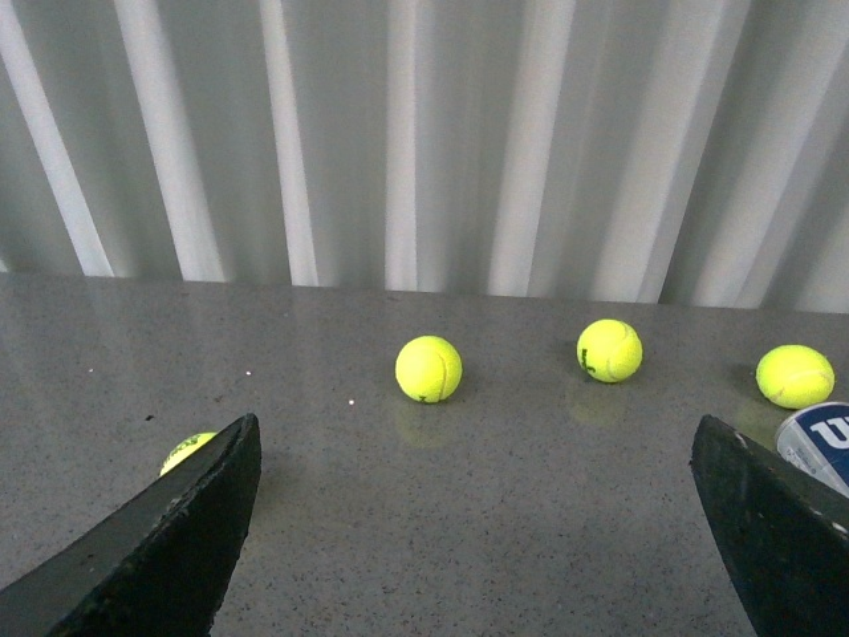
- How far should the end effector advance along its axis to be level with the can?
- 8.5 in
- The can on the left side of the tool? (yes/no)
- no
